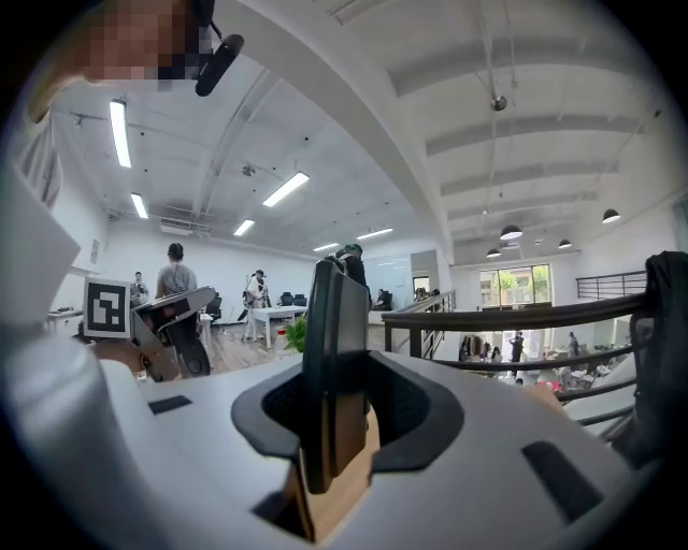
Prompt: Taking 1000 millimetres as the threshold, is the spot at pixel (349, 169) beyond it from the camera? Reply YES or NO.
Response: YES

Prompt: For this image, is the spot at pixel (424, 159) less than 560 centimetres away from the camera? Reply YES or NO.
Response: YES

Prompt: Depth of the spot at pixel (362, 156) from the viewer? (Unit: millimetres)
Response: 2818 millimetres

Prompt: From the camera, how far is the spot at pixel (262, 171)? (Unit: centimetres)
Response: 295.1 centimetres

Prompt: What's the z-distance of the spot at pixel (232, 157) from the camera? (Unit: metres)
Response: 2.376 metres

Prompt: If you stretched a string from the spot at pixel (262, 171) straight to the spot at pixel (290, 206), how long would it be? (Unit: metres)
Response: 1.657 metres

